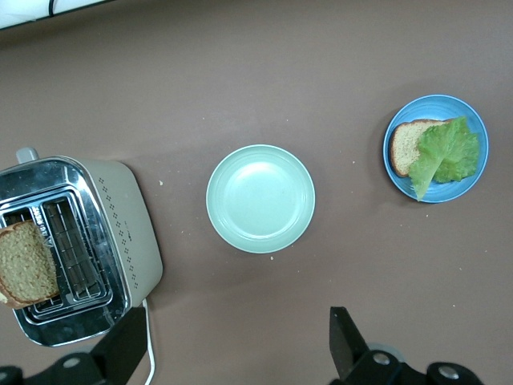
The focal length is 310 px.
Operator: I'm wondering how far the toaster at pixel [120, 241] is from the blue plate at pixel [458, 192]. [cm] Don't use digits.
Robot: Fifty-nine centimetres.
Operator: Does the green plate at pixel [261, 199] have a width larger than 9 centimetres? Yes or no?
Robot: Yes.
Operator: Need depth of the blue plate at pixel [458, 192] from the camera. [cm] Don't use digits.
Robot: Fifty-eight centimetres.
